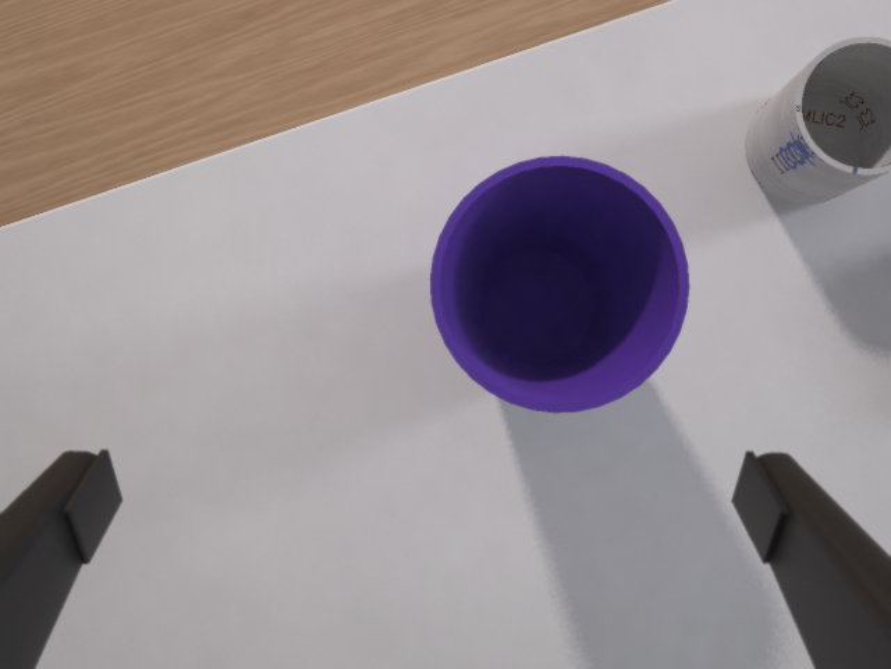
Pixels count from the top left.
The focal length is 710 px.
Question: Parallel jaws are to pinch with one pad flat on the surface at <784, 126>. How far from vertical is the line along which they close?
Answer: ~90 deg

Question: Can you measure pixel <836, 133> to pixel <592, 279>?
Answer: ~12 cm

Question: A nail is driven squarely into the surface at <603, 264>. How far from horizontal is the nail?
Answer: ~7 deg

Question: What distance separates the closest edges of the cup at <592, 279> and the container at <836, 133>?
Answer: ~7 cm

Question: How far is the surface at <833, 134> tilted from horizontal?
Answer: ~0 deg

